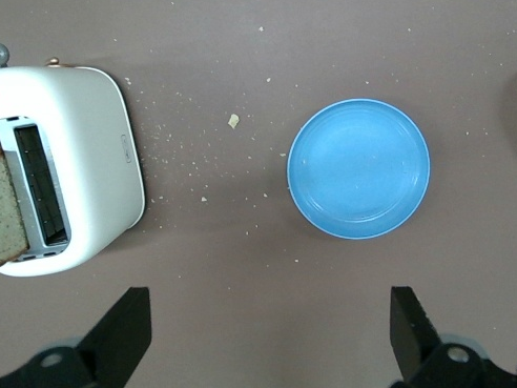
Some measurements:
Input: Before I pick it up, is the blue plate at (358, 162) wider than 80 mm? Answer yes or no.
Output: Yes
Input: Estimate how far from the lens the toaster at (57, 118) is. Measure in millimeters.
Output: Approx. 410 mm
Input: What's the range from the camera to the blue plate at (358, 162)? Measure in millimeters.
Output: Approx. 581 mm
